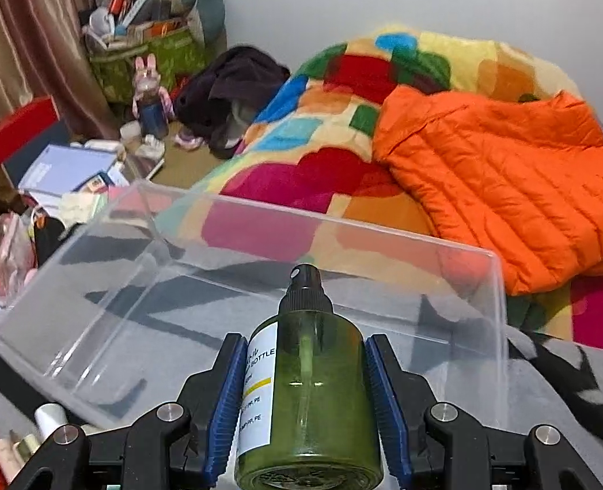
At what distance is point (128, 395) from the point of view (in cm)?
19.6

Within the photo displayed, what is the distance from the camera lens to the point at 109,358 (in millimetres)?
217

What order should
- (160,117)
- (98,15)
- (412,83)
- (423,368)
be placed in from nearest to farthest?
(423,368) → (412,83) → (160,117) → (98,15)

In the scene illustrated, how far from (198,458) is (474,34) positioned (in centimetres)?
169.5

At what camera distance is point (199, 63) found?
1.550 metres

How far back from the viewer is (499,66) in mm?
625

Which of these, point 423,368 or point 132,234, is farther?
point 132,234

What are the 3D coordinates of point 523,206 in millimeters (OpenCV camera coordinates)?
(273, -50, 376)

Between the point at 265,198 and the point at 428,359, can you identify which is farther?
the point at 265,198

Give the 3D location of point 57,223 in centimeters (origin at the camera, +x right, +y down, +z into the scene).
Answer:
(-49.7, -4.7, 60.1)

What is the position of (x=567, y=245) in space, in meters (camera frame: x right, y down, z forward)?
(0.308, -0.002, 0.328)

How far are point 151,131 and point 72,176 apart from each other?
35.4cm

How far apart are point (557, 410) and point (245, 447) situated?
0.646ft

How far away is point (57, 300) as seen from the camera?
202 millimetres

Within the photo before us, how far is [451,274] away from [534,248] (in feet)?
0.775

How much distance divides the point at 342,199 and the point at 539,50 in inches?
56.49

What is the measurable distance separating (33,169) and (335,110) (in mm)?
777

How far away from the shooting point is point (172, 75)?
4.736 ft

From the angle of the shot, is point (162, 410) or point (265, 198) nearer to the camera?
point (162, 410)

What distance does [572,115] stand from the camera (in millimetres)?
424

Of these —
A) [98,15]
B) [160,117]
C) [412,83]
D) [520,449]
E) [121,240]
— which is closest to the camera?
[520,449]

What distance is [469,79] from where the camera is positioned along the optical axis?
663 mm

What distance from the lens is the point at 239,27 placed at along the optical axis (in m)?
1.568
